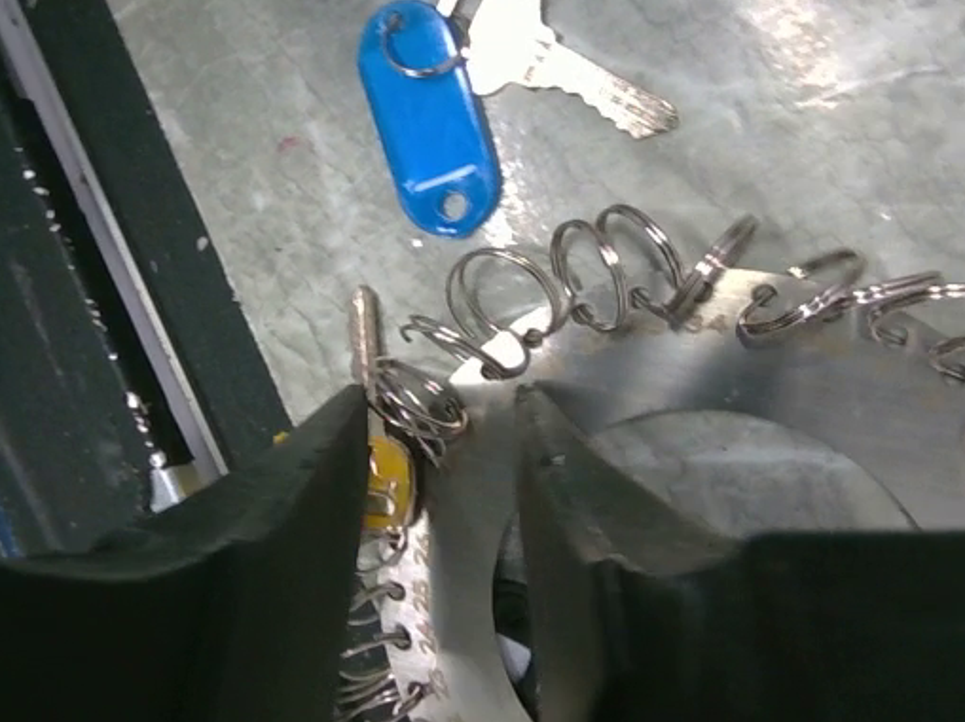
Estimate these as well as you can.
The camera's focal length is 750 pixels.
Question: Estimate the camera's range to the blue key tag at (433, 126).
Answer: Approximately 6.0 in

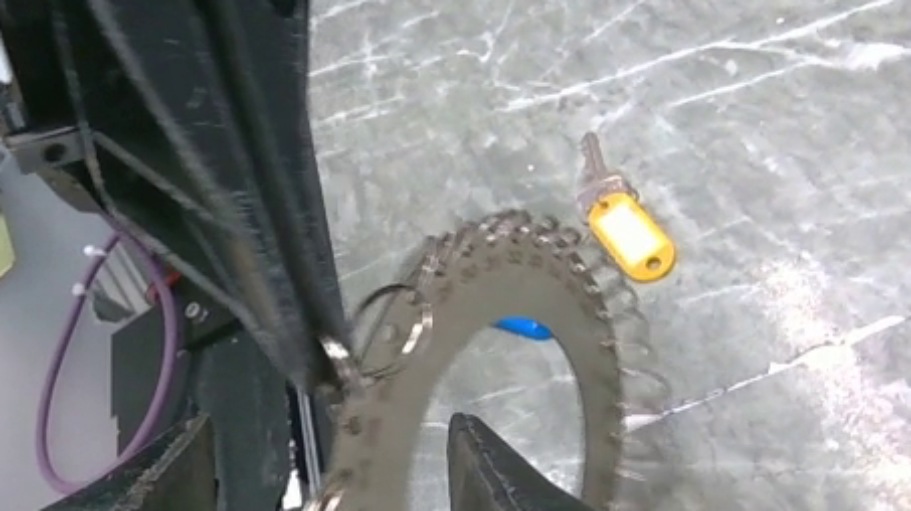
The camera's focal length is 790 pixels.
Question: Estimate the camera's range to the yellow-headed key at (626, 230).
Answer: Approximately 13.5 in

